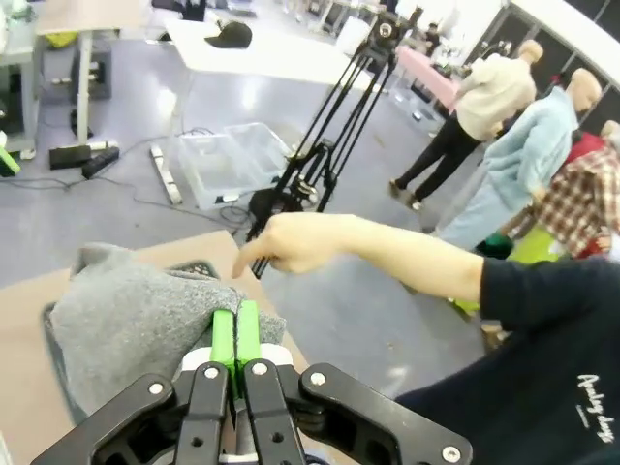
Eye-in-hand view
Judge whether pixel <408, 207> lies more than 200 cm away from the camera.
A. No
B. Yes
B. Yes
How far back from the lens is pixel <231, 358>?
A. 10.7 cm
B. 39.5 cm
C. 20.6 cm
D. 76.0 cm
A. 10.7 cm
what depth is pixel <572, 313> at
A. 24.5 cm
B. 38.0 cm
B. 38.0 cm
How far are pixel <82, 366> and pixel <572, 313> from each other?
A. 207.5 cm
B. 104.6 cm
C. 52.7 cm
C. 52.7 cm
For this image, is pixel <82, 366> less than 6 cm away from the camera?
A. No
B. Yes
A. No
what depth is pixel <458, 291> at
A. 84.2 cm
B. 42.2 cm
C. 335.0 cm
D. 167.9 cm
B. 42.2 cm
